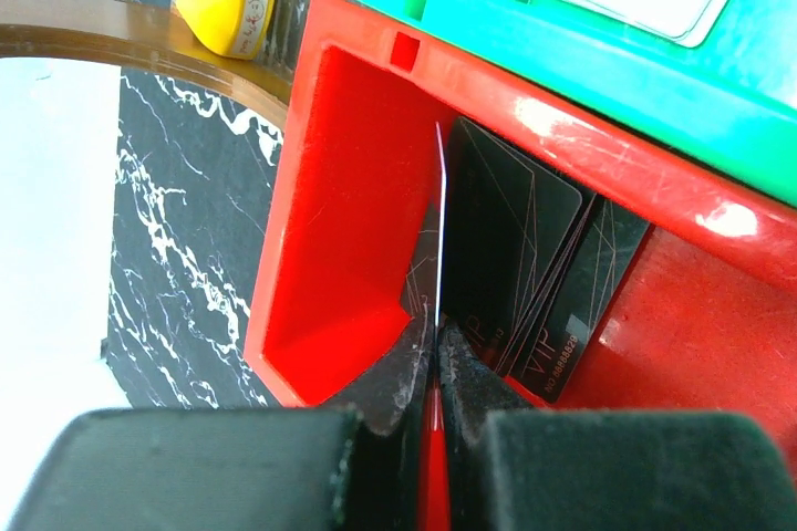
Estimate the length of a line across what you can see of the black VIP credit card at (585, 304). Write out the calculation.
Real span: about 1.6 cm
Edges: (557, 290), (602, 313)
Span in the image = sqrt((602 - 557)^2 + (313 - 290)^2) = 51 px
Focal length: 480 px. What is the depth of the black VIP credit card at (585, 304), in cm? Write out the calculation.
Distance from the camera = focal length * real span / span in the image = 480 * 1.6 / 51 = 15.1 cm
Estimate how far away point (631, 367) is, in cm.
15.9
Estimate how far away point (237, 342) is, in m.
0.335
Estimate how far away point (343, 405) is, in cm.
8.1
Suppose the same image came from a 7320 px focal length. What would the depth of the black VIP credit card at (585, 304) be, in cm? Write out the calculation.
Distance from the camera = focal length * real span / span in the image = 7320 * 1.6 / 51 = 229.6 cm
